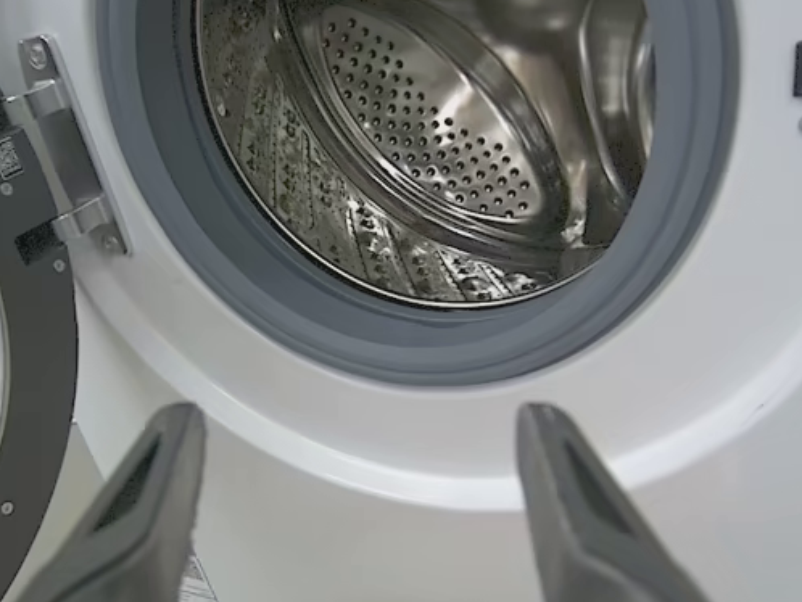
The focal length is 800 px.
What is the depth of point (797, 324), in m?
0.369
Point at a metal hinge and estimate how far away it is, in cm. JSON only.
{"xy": [39, 111], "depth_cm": 48.5}
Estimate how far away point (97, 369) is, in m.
0.602
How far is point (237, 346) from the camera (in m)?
0.546
